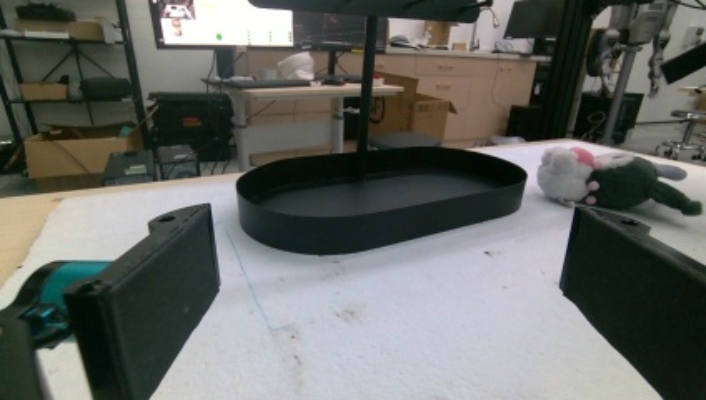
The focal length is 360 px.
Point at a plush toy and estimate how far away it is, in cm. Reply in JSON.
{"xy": [611, 180], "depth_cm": 34.8}
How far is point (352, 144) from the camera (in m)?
2.848
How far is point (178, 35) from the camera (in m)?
1.435
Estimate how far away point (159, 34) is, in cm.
139.5
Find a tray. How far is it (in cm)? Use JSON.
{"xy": [427, 184], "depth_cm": 41.4}
